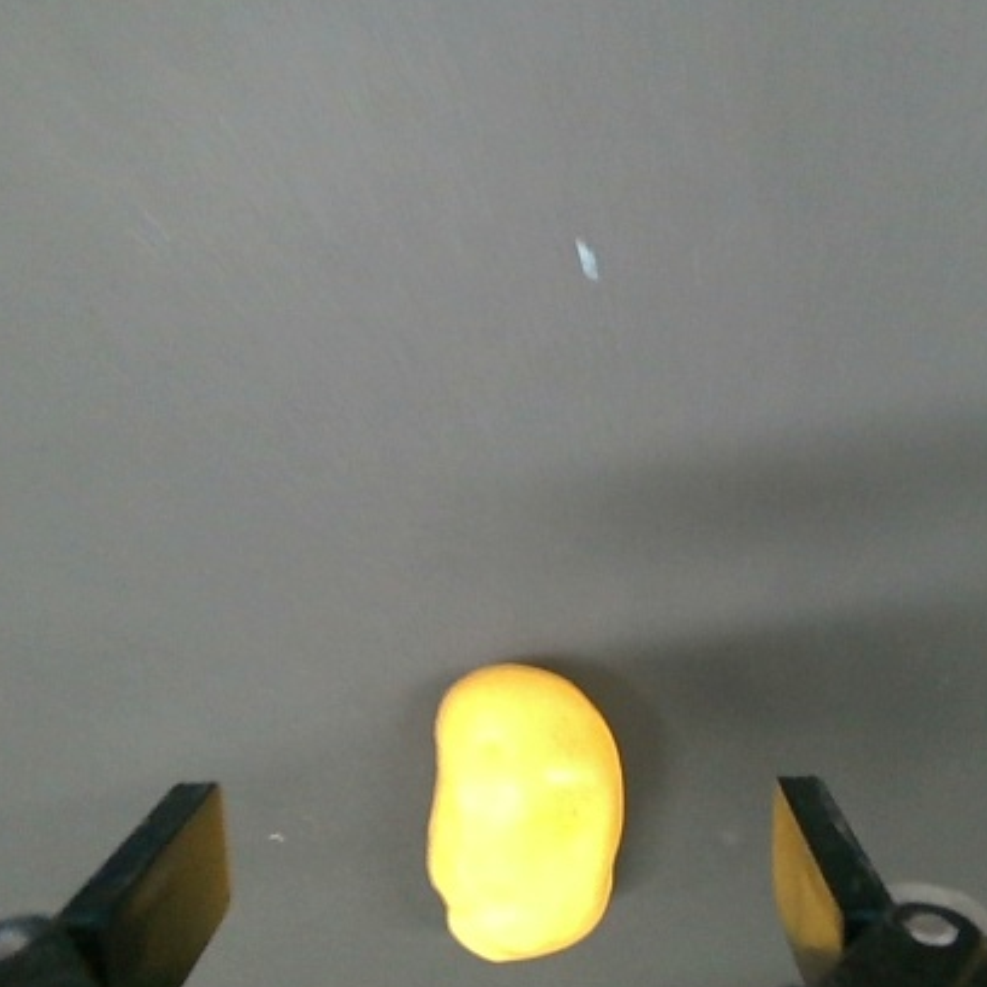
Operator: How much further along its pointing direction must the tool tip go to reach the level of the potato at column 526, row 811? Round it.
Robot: Around 10cm.
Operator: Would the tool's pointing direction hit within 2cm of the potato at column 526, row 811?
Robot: No.
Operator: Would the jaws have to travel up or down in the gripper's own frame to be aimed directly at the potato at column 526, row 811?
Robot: Down.
